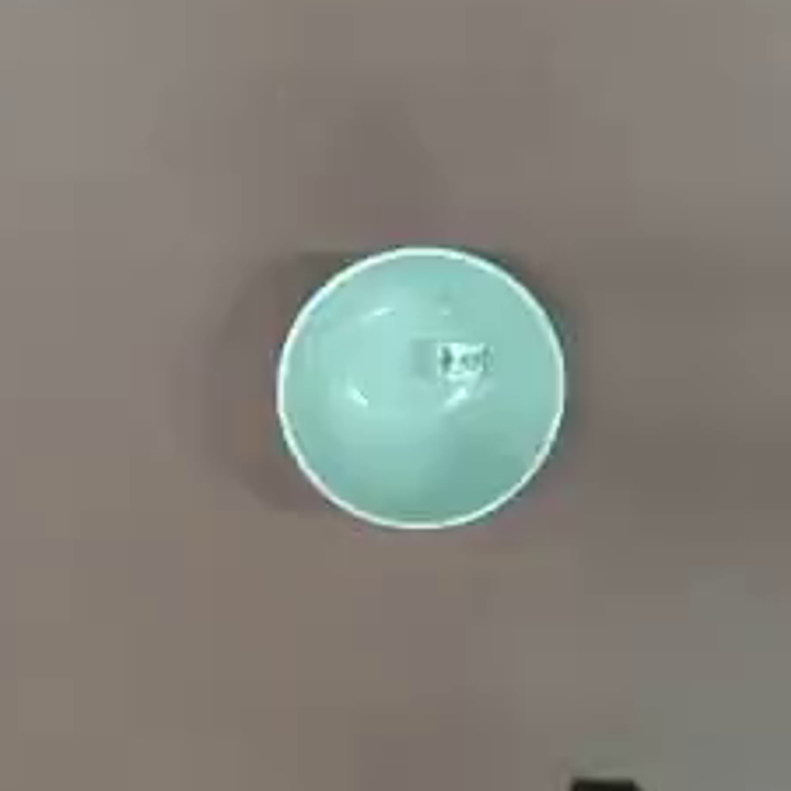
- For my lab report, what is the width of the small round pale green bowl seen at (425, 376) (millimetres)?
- 124 millimetres
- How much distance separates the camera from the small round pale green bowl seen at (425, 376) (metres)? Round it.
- Close to 0.61 metres.
